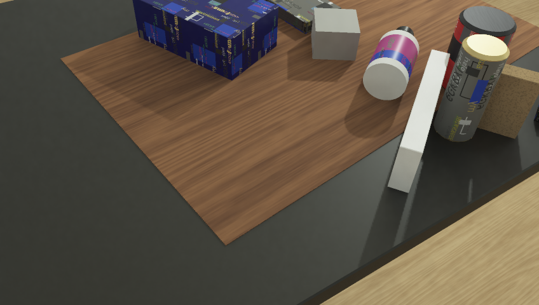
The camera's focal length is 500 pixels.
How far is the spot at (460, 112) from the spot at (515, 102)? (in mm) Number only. 75
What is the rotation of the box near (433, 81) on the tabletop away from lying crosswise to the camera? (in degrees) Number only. 67
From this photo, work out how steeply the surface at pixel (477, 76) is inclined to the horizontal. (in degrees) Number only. 90
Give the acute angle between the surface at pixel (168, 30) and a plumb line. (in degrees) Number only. 0
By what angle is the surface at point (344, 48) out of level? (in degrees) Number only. 90
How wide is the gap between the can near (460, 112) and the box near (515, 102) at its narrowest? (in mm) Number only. 7
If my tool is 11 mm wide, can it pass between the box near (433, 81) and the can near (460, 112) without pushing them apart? No.
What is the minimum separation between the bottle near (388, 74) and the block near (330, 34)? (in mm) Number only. 28
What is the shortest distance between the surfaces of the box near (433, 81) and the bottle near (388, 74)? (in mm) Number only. 17
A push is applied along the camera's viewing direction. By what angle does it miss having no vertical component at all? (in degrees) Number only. 45
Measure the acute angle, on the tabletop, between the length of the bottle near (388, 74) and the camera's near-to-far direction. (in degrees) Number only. 21
